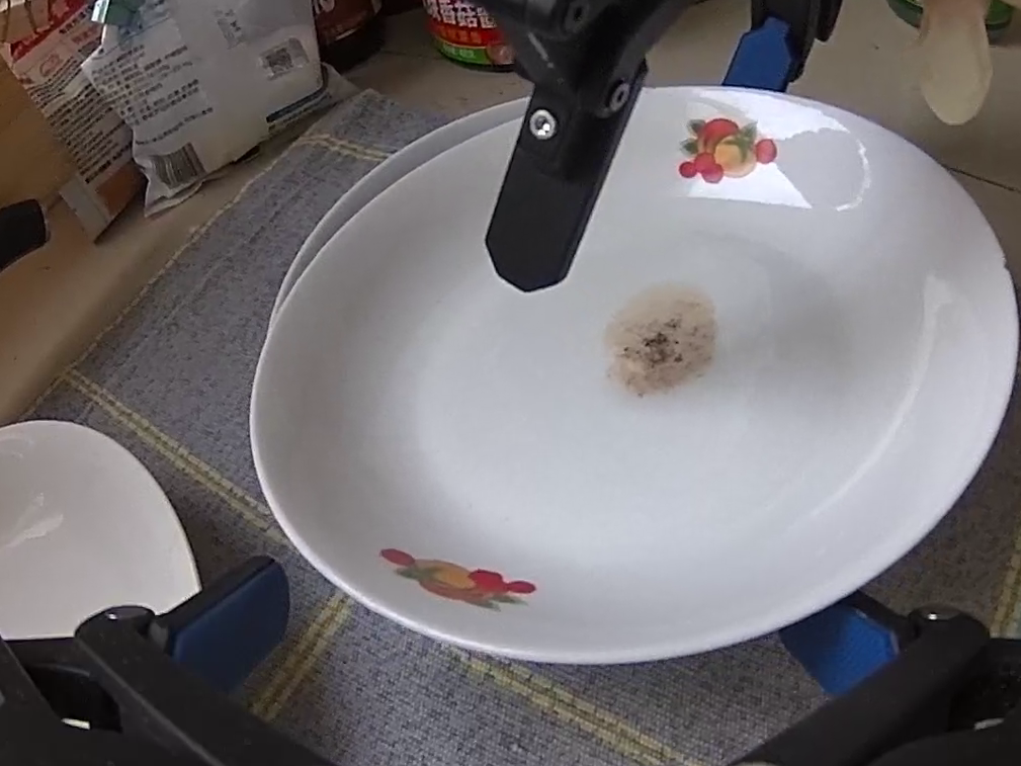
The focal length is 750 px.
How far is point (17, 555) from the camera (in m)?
0.195
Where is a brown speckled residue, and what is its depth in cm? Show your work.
Position in the image: (662, 355)
Endpoints: (606, 348), (717, 331)
Span in pixels = √((717 - 606)² + (348 - 331)²) = 112 px
Real span ≈ 2.7 cm
Depth = focal length × real span / span in pixels = 750 × 2.7 / 112 = 18.1 cm
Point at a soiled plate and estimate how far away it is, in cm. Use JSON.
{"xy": [645, 436], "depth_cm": 16.3}
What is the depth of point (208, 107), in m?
0.282
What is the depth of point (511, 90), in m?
0.309
